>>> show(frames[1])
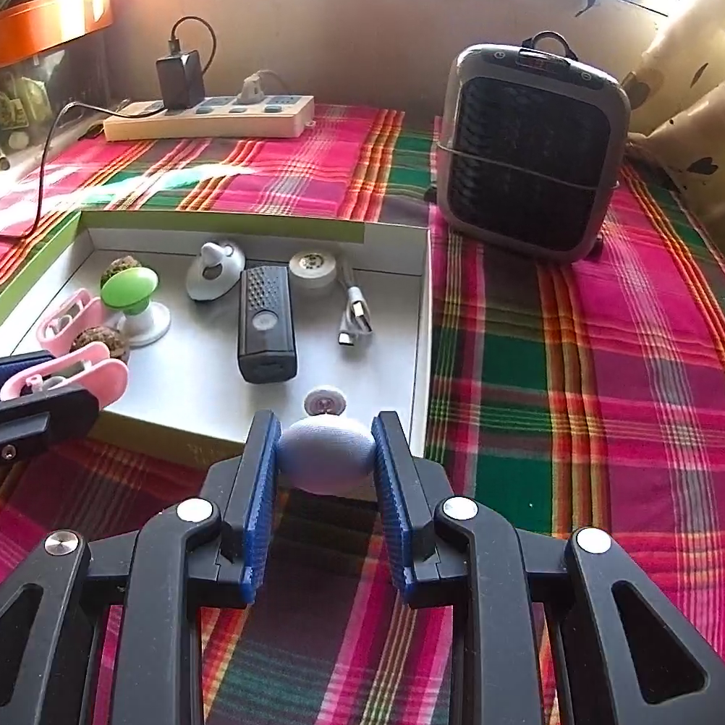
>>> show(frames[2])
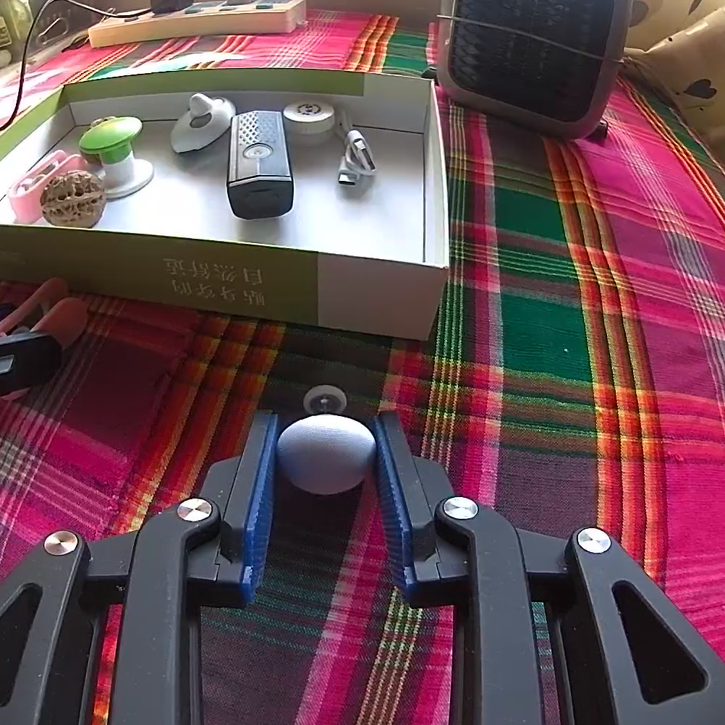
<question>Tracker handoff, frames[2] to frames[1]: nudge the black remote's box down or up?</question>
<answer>Down</answer>
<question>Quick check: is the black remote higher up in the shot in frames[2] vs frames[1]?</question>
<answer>Yes</answer>
